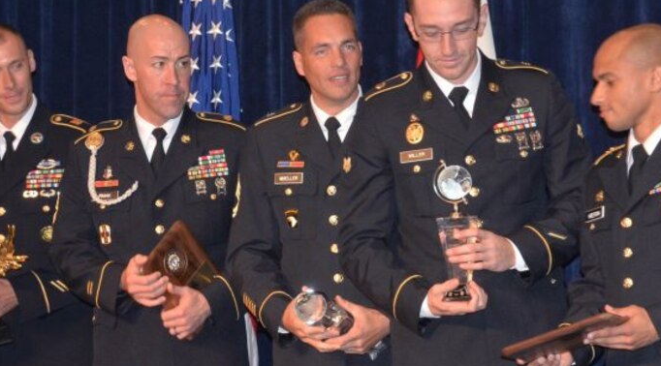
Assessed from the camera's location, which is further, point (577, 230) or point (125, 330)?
point (125, 330)

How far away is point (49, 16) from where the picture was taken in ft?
21.1

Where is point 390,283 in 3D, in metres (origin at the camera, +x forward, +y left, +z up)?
(3.81, -0.20, -0.34)

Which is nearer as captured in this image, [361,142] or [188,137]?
[361,142]

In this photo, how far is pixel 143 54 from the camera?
4936 millimetres

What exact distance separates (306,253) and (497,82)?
1.00 m

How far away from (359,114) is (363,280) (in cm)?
67

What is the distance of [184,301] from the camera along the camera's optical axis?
4.46m

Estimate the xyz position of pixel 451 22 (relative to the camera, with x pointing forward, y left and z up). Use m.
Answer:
(3.87, -0.42, 0.55)

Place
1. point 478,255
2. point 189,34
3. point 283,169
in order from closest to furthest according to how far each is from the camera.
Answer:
point 478,255, point 283,169, point 189,34

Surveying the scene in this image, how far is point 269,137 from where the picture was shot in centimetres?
462

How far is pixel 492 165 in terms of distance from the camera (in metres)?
3.88

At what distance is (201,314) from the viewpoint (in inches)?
178

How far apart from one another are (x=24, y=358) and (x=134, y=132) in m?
1.18

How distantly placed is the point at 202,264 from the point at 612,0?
221cm

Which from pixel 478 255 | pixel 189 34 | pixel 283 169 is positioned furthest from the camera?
pixel 189 34

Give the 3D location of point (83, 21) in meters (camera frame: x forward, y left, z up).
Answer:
(6.36, 1.39, 0.91)

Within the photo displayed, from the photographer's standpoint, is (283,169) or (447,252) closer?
(447,252)

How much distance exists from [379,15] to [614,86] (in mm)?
1935

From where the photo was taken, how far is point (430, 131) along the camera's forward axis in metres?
3.95

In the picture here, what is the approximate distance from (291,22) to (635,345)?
2.88 metres

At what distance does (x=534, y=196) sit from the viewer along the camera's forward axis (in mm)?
3936

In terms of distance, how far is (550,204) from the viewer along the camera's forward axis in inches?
156
